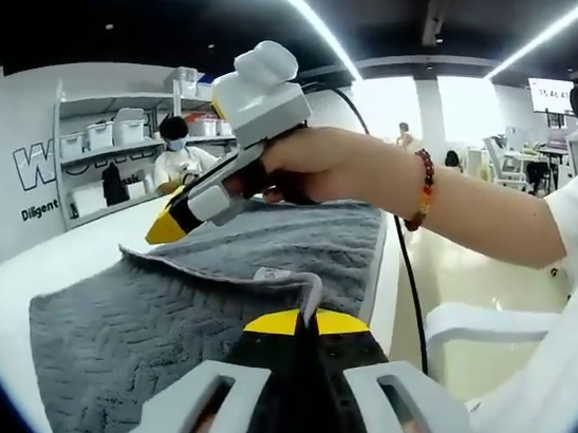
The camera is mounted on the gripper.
The camera sees pixel (458, 337) at a depth of 0.2 m.
The depth of pixel (393, 131) is 4.5 m.
The distance from pixel (190, 75) to pixel (399, 102) is 4.4 m.
Looking through the camera, pixel (399, 102) is about 4.2 m away.
Pixel (388, 261) has a depth from the camera of 0.2 m.
distance from pixel (276, 94) to pixel (458, 337) is roughly 0.3 m
